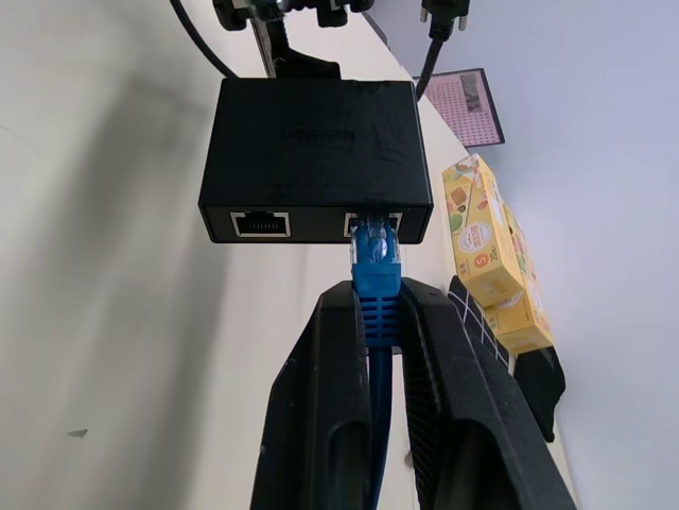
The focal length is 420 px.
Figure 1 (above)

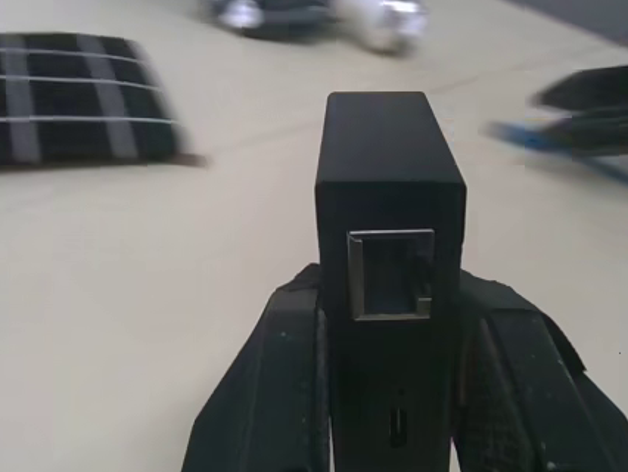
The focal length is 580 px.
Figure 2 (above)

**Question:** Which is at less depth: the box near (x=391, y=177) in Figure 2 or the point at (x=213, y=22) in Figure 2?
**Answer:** box near (x=391, y=177) in Figure 2

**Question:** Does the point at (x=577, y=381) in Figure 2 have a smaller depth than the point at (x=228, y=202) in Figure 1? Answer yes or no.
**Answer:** yes

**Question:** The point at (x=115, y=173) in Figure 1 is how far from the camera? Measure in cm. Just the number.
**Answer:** 19.8

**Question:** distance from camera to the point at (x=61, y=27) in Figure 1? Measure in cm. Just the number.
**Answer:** 20.6

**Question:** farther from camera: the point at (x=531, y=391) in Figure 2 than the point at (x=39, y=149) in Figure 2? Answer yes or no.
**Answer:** no

